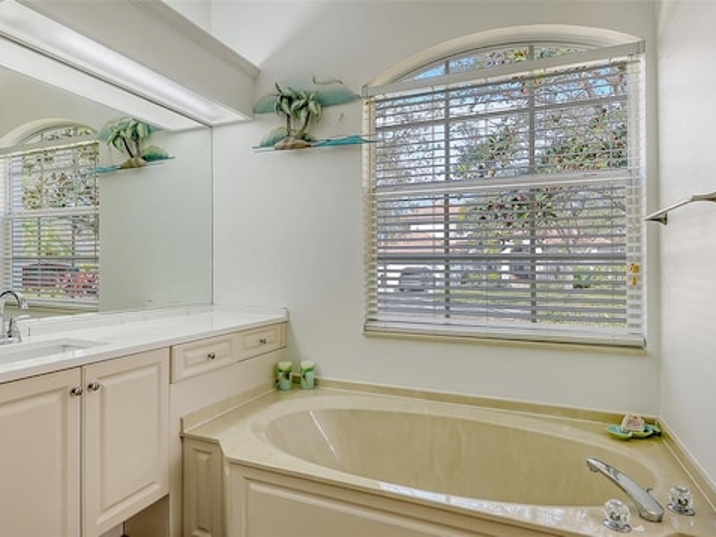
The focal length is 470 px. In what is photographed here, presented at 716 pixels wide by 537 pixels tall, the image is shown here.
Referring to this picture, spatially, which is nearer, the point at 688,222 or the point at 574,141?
the point at 688,222

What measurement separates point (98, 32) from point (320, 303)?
161 cm

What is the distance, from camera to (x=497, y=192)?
2.34 meters

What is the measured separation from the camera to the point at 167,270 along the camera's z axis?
2.61 m

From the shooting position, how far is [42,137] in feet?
6.59

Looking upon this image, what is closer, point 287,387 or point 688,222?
point 688,222

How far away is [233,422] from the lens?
203cm

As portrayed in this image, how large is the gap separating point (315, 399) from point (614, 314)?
4.65ft

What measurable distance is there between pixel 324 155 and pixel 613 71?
53.9 inches

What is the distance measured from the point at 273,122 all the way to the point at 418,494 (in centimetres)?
209

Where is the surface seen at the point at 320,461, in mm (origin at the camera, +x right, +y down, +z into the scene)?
(-177, 882, 2154)

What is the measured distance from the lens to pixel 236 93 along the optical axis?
261 centimetres

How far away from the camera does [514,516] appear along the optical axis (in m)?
1.38

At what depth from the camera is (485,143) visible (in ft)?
7.77

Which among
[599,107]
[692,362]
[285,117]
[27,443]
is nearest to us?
[27,443]

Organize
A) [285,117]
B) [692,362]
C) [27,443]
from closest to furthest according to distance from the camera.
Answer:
[27,443] → [692,362] → [285,117]

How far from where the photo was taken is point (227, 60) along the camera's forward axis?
2.52 metres

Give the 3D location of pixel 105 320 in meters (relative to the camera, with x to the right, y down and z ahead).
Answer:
(-1.23, 0.25, 2.18)

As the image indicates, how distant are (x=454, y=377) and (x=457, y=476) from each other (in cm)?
45

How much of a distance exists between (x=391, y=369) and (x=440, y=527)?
106 cm

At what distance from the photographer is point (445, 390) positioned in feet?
7.82

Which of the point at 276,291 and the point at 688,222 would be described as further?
the point at 276,291

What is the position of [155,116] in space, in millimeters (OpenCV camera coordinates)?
(-1124, -844, 2513)
